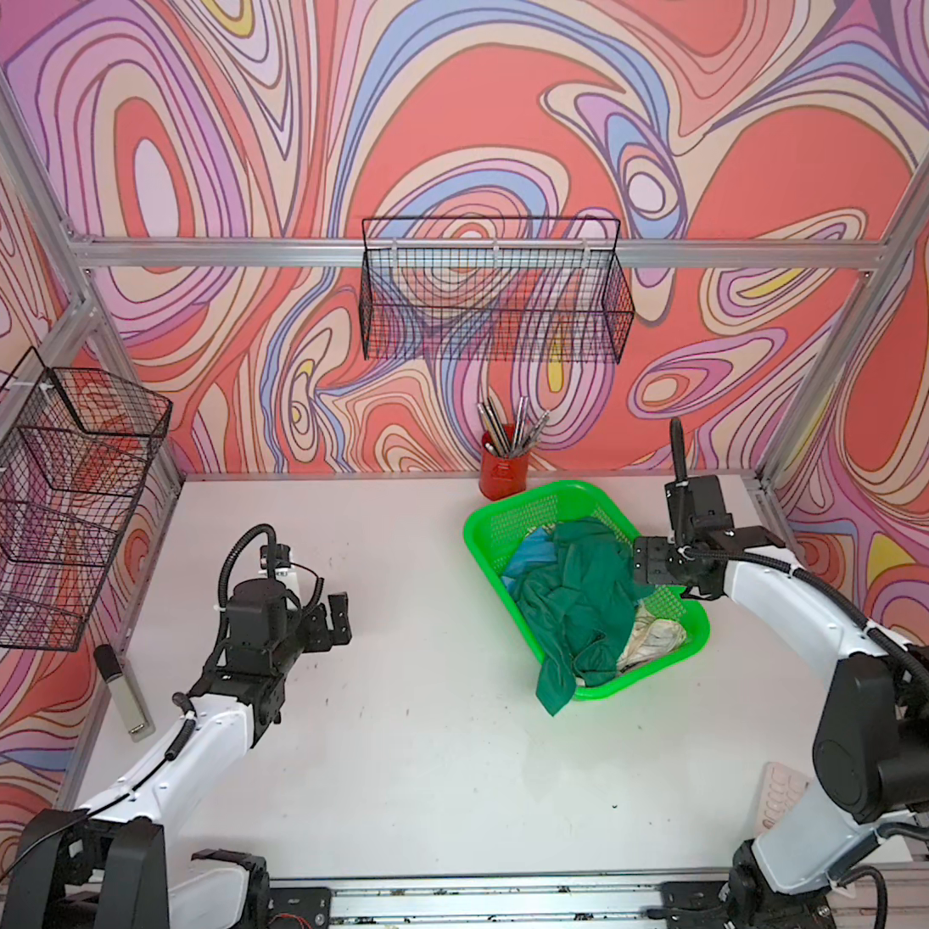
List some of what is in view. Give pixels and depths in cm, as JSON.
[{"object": "metal utensils in cup", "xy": [508, 441], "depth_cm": 118.1}]
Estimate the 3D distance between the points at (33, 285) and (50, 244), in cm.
7.1
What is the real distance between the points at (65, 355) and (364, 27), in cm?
57.6
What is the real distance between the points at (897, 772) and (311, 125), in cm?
96.4
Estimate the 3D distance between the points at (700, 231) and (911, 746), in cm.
76.8
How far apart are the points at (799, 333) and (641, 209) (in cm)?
36.8
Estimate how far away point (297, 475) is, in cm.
127.4
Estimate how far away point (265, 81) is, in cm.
79.3
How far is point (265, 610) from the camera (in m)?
0.67
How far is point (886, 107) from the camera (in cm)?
80.9
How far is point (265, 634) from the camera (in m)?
0.68
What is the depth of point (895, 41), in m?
0.76
